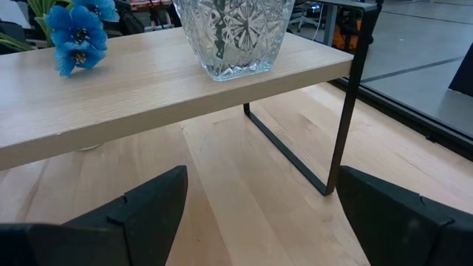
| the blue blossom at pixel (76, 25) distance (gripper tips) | 16.6cm |
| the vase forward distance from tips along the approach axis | 4.7cm |
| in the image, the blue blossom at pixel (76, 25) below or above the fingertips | above |
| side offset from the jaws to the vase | left by 1.3cm |
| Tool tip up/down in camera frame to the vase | up |
